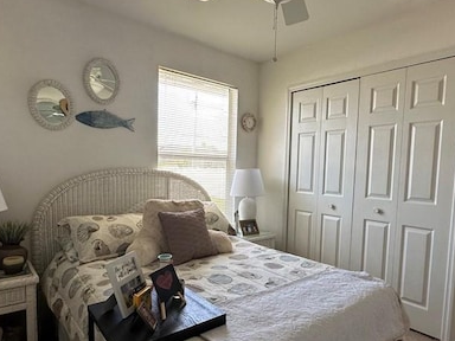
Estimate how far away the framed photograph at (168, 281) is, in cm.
123.2
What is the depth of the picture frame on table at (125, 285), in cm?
118.4
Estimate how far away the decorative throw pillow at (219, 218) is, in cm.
272.9
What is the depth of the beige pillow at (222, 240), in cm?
229.1
